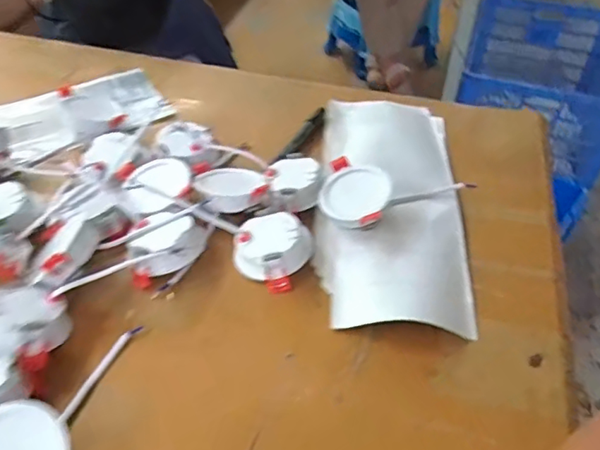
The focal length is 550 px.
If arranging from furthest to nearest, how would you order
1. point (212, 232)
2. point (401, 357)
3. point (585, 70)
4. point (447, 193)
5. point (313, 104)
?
point (585, 70) → point (313, 104) → point (447, 193) → point (212, 232) → point (401, 357)

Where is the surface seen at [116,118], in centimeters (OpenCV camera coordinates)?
(-21.2, -12.3, 63.7)

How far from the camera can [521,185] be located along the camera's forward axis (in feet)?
1.963

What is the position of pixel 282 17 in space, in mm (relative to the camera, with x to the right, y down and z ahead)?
(-85, -981, 2614)

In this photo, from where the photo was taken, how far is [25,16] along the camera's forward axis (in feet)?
3.970

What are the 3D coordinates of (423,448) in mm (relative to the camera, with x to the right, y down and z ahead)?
(86, 157, 387)

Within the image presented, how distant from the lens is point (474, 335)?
1.515ft

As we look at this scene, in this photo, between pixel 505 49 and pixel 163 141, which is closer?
pixel 163 141

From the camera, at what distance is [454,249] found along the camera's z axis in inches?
20.71

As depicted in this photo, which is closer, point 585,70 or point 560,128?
point 560,128

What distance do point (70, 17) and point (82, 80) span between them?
0.582 metres

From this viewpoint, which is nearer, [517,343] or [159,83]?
[517,343]

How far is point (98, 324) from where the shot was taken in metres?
0.463

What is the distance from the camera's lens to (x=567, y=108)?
169.3 cm

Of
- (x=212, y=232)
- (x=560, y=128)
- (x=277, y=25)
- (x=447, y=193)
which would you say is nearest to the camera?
(x=212, y=232)

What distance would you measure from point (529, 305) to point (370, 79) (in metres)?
1.767

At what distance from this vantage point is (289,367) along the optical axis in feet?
1.451

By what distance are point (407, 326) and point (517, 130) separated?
0.342 meters

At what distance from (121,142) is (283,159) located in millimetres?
177

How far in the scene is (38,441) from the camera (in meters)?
0.353

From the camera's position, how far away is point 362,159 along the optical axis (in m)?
0.626

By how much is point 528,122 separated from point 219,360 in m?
0.490

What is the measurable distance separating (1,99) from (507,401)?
2.271 feet
